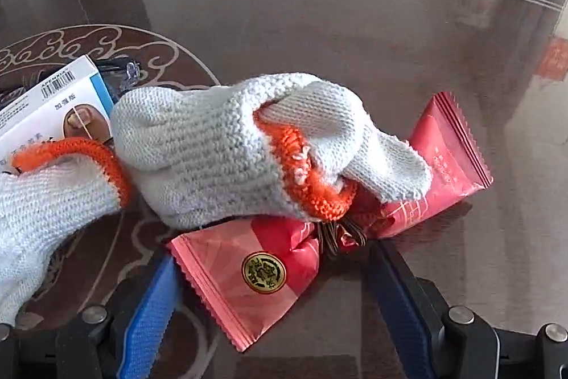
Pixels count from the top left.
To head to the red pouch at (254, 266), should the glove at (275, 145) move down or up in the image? down
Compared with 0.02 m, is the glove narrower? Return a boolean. false
